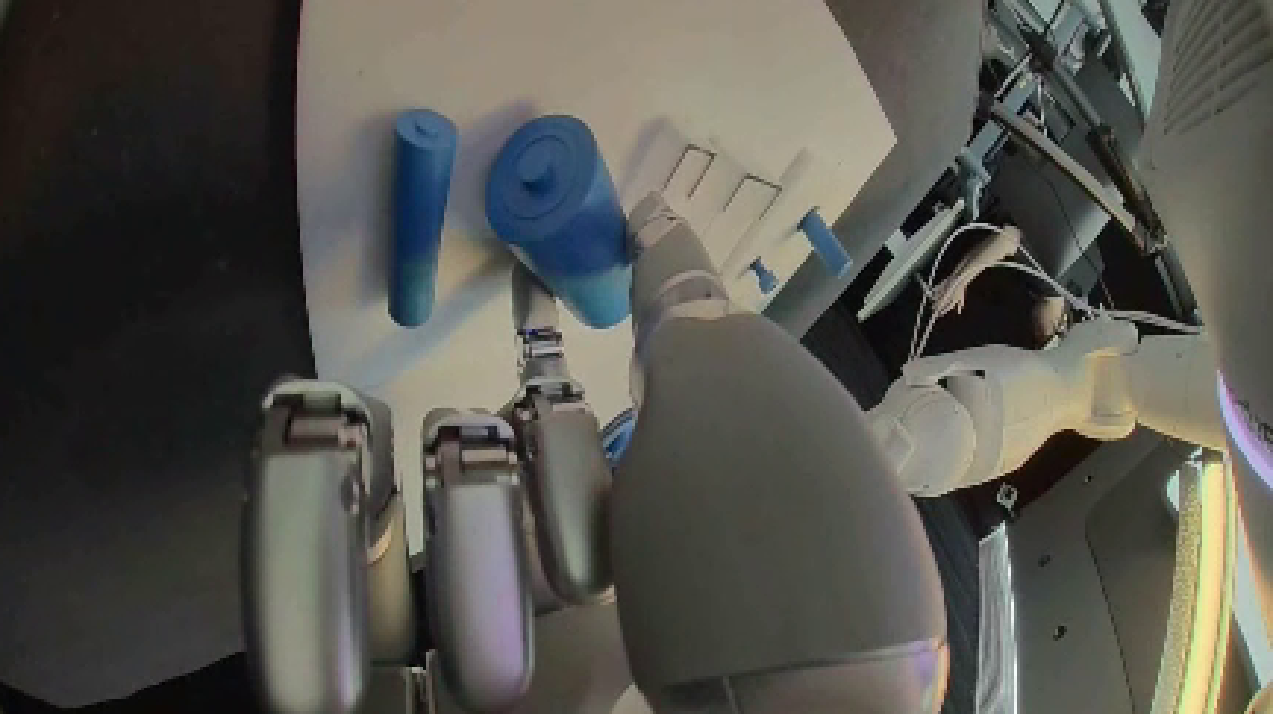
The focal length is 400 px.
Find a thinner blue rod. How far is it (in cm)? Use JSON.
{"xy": [418, 213], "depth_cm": 8.3}
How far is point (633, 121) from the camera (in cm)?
12.3
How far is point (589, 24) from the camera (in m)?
0.09
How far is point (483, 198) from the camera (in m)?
0.11
